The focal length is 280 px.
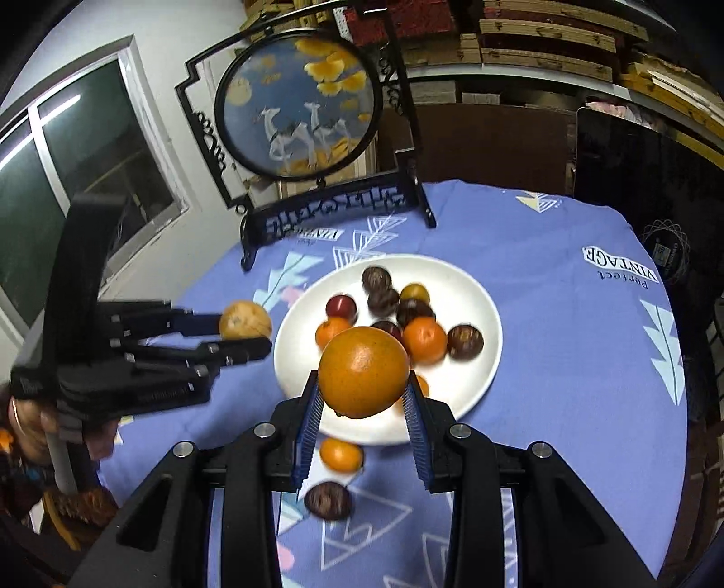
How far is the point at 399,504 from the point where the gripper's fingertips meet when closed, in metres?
0.157

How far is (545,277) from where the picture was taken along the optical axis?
32.8 centimetres

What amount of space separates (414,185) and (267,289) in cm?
32.5

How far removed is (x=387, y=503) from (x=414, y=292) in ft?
0.749

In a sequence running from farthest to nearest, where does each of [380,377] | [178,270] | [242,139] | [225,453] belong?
[178,270] → [242,139] → [380,377] → [225,453]

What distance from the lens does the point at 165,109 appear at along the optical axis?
31.40 inches

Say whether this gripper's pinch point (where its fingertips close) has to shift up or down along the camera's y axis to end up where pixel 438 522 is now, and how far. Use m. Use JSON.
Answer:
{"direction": "down", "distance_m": 0.146}

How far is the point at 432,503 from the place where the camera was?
0.634 feet

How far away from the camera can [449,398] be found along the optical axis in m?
0.253

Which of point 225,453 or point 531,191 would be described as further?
point 531,191

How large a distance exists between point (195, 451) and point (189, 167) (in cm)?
149.0

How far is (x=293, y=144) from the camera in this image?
17.07 inches

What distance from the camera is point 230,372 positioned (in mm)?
350

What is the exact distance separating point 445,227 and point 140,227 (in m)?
1.382

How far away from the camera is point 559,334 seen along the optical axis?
267 millimetres

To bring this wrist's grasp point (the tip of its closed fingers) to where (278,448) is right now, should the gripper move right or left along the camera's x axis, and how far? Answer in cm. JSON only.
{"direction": "left", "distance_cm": 2.6}

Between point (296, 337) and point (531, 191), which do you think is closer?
point (296, 337)

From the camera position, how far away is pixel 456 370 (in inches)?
10.81

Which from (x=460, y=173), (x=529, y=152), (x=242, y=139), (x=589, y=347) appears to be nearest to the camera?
(x=589, y=347)

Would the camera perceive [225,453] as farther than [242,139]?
No

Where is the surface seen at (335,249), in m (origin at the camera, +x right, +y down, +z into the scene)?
(-0.052, -0.105, 0.497)

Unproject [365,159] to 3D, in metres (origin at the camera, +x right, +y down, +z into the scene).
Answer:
(0.008, -0.678, 1.146)

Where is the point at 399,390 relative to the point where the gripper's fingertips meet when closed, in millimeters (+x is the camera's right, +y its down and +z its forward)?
(13, -4, -23)

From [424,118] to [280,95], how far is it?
2.678ft

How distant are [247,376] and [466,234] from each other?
411 mm

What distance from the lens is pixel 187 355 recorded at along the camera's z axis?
0.126 meters

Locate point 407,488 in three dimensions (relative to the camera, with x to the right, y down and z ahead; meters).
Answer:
(0.039, 0.161, 0.209)
